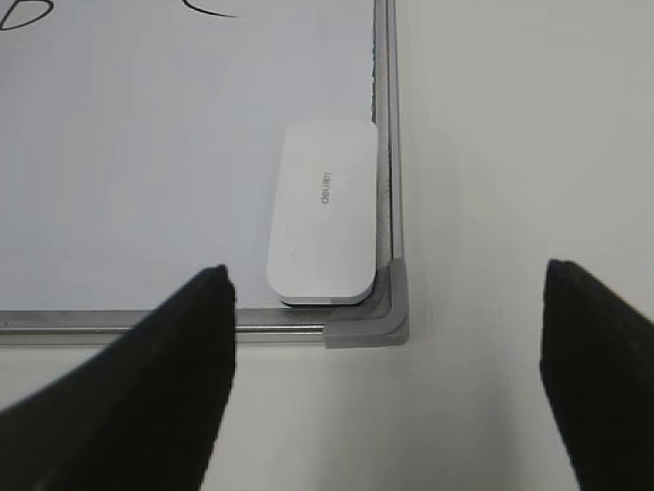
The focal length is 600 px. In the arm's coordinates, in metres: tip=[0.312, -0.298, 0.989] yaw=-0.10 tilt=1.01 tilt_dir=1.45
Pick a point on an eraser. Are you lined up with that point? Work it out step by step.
Eraser: pixel (324, 215)
Going straight down, the gripper lands at: (366, 473)
Offset right in the image ≈ -0.026 m
Offset up in the image ≈ 0.143 m
Image right, in the arm's axes = (cos(yaw), sin(yaw)) = (cos(-0.10), sin(-0.10)) = (0.995, -0.100)
Image up, in the arm's axes = (-sin(yaw), cos(yaw)) = (0.100, 0.995)
Move = offset right × image right + offset up × image up = -0.026 × (0.995, -0.100) + 0.143 × (0.100, 0.995) = (-0.012, 0.145) m
New position = tip + move = (0.312, -0.298) + (-0.012, 0.145) = (0.300, -0.153) m
Distance to move = √((-0.012)² + 0.145²) = 0.145 m
Lined up (within 0.02 m)? 0.145 ≥ 0.02, so no
